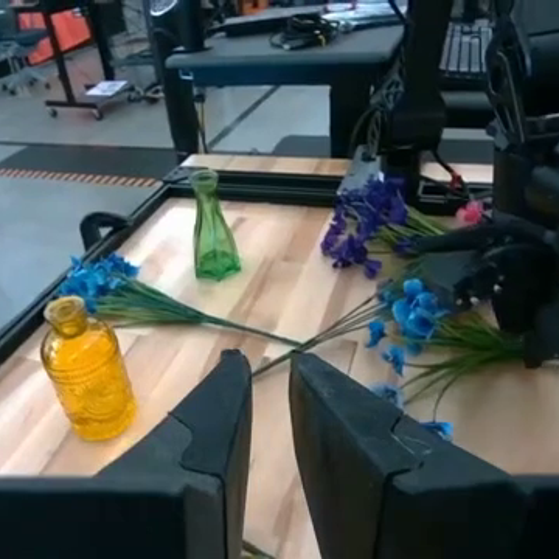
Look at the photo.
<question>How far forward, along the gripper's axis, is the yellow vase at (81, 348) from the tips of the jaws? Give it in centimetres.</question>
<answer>27.1</answer>
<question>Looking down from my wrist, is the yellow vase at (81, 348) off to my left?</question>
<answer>Yes.</answer>
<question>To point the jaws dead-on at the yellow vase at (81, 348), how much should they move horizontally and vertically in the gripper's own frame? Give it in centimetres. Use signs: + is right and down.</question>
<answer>(-12.8, 13.4)</answer>
